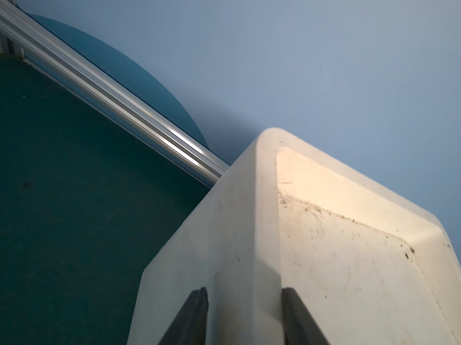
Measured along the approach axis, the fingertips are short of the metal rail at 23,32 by 27.0cm.
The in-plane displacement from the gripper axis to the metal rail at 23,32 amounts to 29.7cm left and 11.7cm up.
